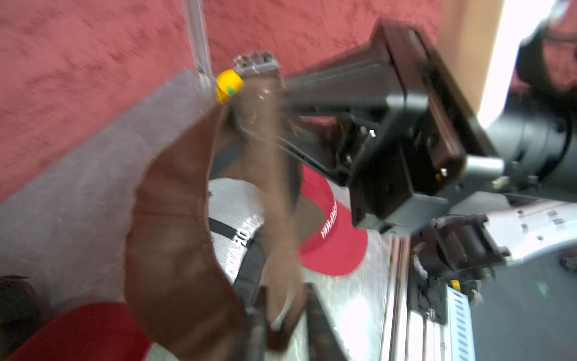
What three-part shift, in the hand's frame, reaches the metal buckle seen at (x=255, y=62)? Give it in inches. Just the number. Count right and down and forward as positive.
[-0.5, -3.6, 1.7]
